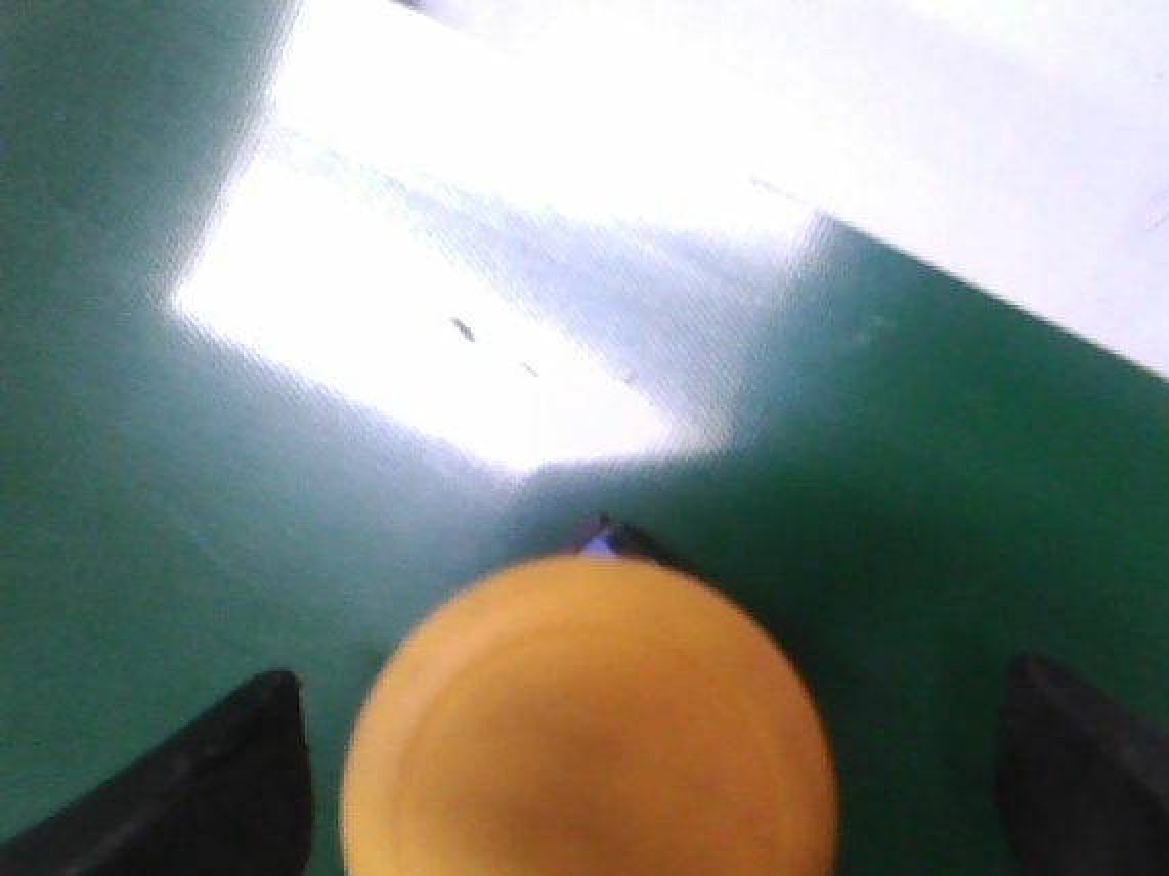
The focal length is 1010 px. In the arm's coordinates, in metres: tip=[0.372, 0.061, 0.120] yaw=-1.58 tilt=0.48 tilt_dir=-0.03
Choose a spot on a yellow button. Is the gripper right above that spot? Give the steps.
Yellow button: at (588, 770)
Where the gripper would land: (675, 744)
Error right in the picture ≈ -0.008 m
Error up in the picture ≈ 0.002 m
Picture right, in the arm's axes = (cos(yaw), sin(yaw)) = (cos(-1.58), sin(-1.58)) = (-0.009, -1.000)
Picture up, in the arm's axes = (-sin(yaw), cos(yaw)) = (1.000, -0.009)
Move = error right · picture right + error up · picture up = -0.008 · (-0.009, -1.000) + 0.002 · (1.000, -0.009) = (0.002, 0.008) m
Target = tip + move = (0.372, 0.061) + (0.002, 0.008) = (0.374, 0.069) m
Length of the move = √(0.002² + 0.008²) = 0.008 m
Lined up (within 0.02 m)? 0.008 < 0.02, so yes
